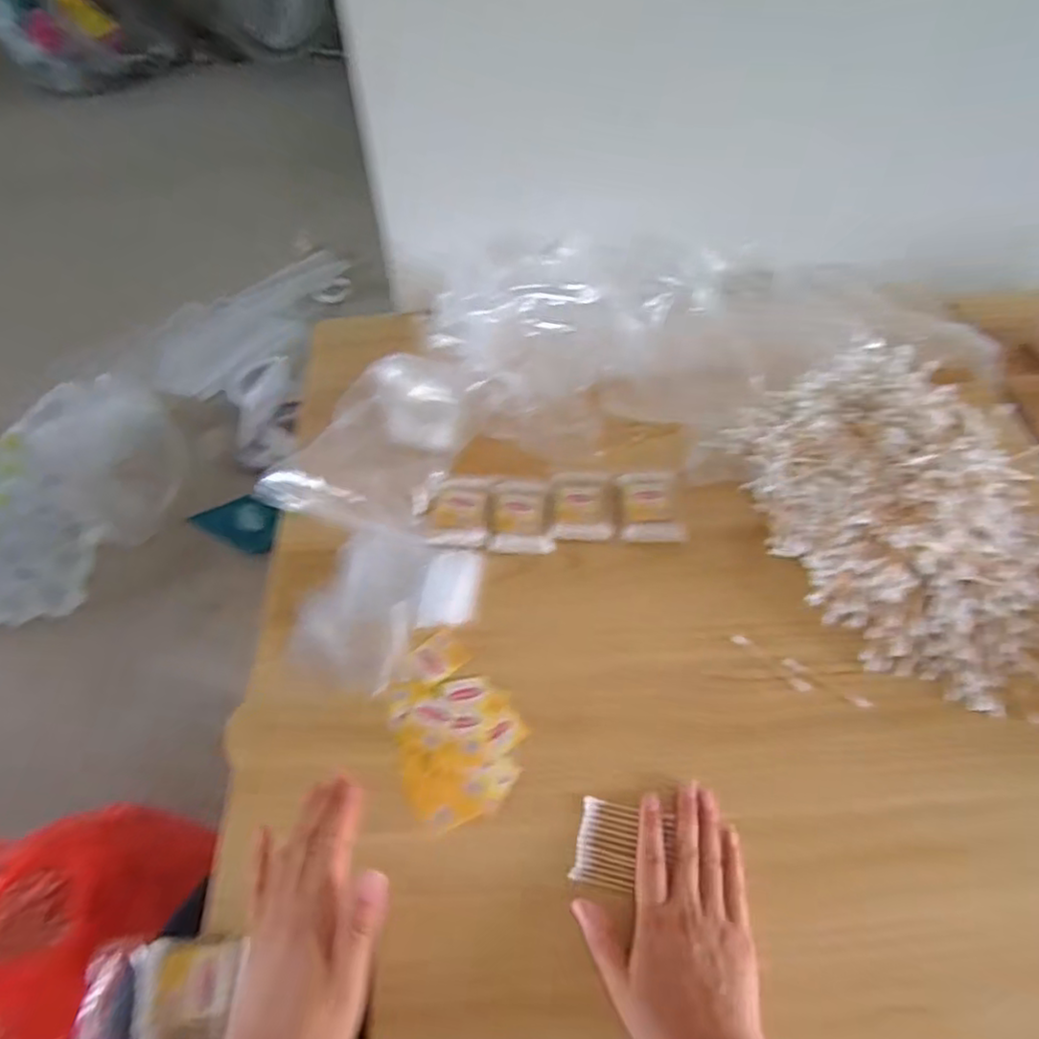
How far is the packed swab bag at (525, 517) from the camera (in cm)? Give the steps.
Edges: (520, 479), (520, 554)
True size ~ 7.4 cm
Size in the image = 554 - 479 = 75 px
Focal length ~ 670 px
Distance from the camera = focal length * true size / size in the image = 670 * 7.4 / 75 = 66.1 cm
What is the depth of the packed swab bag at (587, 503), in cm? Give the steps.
Edges: (583, 473), (583, 542)
True size ~ 6.8 cm
Size in the image = 542 - 473 = 69 px
Distance from the camera = focal length * true size / size in the image = 670 * 6.8 / 69 = 66.0 cm
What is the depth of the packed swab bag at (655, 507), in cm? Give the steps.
Edges: (651, 471), (651, 543)
True size ~ 7.0 cm
Size in the image = 543 - 471 = 72 px
Distance from the camera = focal length * true size / size in the image = 670 * 7.0 / 72 = 65.1 cm
